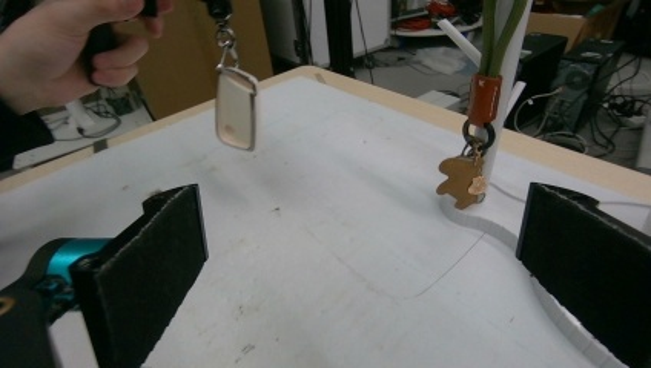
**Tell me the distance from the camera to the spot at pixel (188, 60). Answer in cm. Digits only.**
171.8

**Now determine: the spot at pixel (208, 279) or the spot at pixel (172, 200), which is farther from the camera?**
spot at pixel (208, 279)

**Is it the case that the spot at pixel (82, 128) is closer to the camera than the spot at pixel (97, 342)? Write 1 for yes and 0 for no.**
0

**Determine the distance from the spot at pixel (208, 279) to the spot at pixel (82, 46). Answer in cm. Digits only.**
21.0

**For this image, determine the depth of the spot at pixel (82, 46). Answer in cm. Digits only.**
25.5

